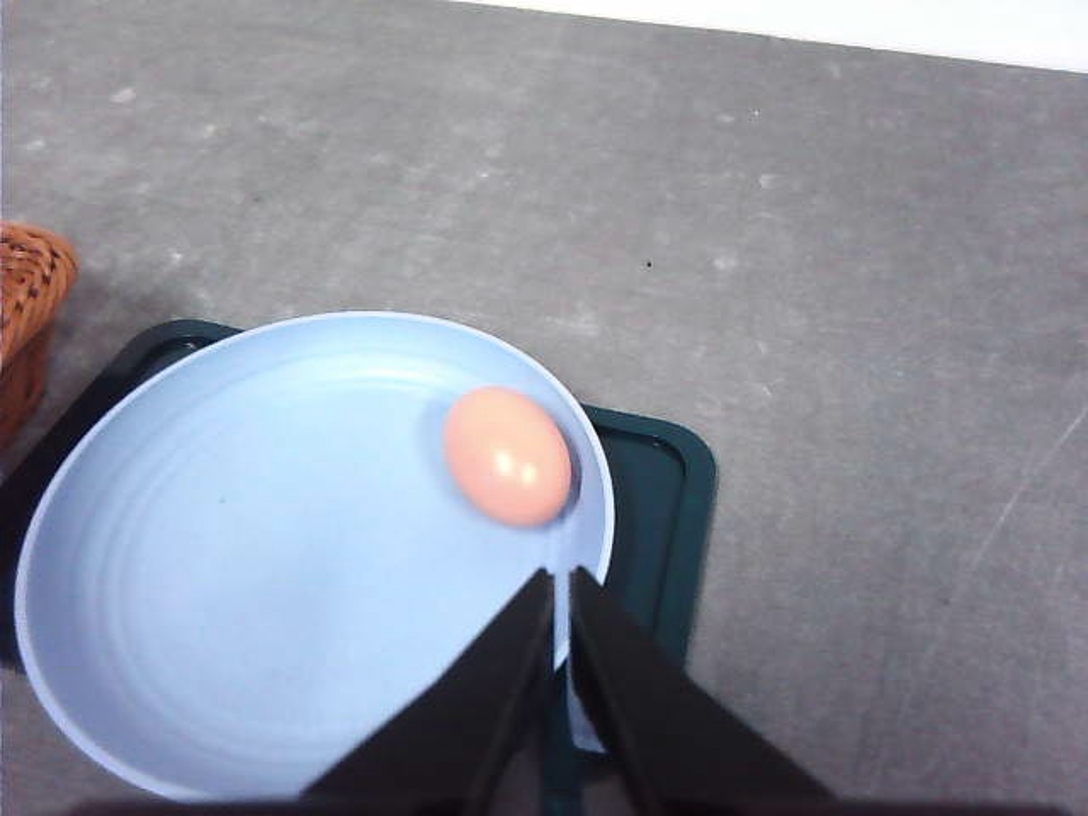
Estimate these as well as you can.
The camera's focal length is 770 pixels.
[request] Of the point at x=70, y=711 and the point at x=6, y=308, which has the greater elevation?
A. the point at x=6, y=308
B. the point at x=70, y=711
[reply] A. the point at x=6, y=308
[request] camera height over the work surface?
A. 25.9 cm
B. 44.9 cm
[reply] A. 25.9 cm
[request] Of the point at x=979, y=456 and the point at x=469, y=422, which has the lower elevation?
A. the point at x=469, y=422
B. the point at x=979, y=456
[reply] B. the point at x=979, y=456
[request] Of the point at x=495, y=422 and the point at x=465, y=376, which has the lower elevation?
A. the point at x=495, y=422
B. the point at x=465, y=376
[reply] B. the point at x=465, y=376
